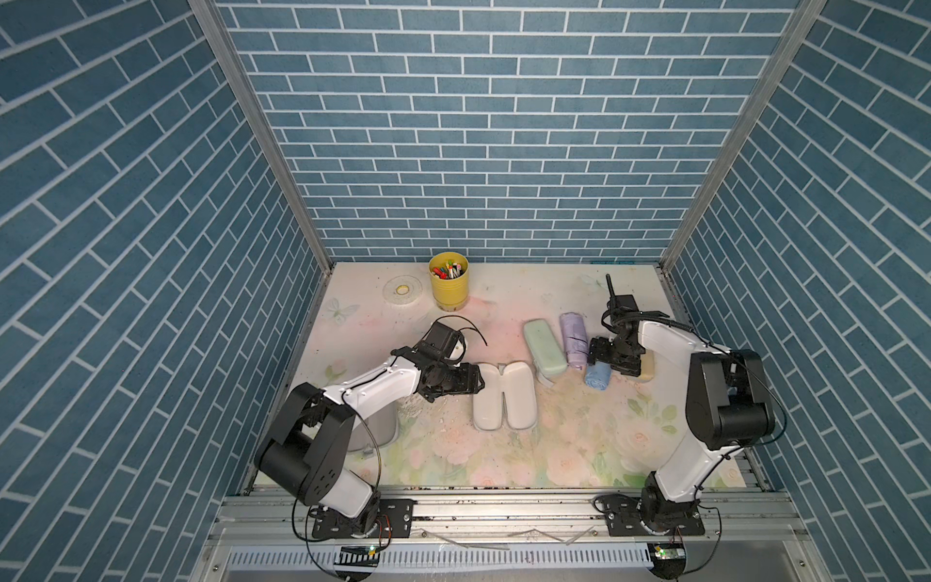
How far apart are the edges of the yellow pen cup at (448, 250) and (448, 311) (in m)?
0.183
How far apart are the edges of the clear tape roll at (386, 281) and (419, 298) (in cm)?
12.8
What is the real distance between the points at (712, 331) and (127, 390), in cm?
131.9
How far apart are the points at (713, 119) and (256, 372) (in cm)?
130.7
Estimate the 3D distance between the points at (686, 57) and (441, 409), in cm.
99.3
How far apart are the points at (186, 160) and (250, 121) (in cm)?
25.1
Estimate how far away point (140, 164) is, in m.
0.586
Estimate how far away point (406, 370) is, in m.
0.610
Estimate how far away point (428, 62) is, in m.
0.793
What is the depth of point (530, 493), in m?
0.792
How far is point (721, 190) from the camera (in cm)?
100.2
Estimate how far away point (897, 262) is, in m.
0.574
